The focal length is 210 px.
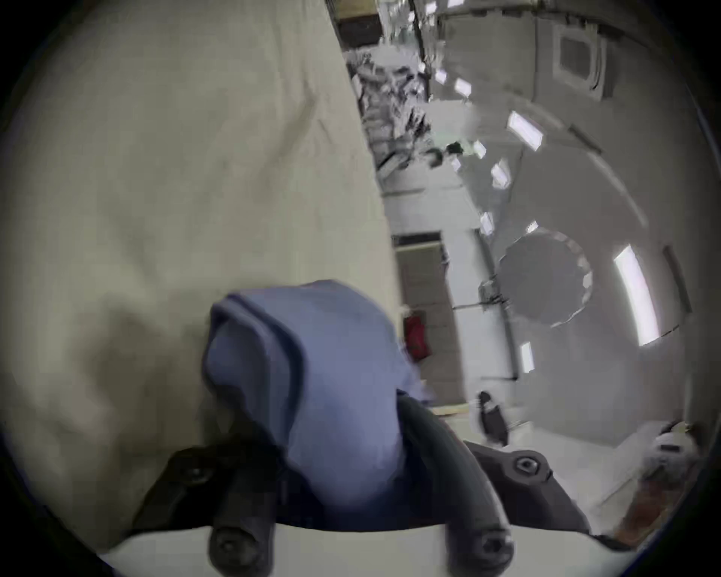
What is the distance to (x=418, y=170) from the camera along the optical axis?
142.18 inches

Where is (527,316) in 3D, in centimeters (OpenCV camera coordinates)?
(136.4, 22.6, 139.7)

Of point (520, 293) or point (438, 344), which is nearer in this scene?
point (438, 344)

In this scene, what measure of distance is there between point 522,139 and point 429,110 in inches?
120.87

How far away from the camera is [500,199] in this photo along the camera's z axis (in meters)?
6.997

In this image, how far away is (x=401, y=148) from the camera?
2.244m

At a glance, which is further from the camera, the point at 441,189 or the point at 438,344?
the point at 441,189

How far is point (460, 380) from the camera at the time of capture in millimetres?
1067

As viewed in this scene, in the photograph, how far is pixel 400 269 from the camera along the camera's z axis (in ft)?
4.933

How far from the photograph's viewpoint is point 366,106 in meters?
3.436

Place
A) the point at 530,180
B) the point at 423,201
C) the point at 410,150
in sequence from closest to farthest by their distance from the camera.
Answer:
the point at 410,150 → the point at 423,201 → the point at 530,180

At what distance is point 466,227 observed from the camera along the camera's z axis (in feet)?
9.260

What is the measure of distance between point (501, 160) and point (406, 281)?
787.2 centimetres

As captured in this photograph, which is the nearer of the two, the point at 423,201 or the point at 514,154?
the point at 423,201

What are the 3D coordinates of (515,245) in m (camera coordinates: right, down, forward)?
(1.344, -0.377, 1.516)

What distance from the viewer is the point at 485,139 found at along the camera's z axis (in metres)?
4.451

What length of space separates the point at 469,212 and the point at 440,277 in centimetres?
222.4

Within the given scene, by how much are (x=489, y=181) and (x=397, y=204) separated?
6727 mm

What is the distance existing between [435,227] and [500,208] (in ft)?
22.019

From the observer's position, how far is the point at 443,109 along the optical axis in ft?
12.999

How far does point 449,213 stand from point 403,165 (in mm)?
1088

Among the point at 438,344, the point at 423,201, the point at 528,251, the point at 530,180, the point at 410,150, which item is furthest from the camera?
the point at 530,180

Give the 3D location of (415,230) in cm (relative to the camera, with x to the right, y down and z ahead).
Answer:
(81.2, -87.4, 300.8)
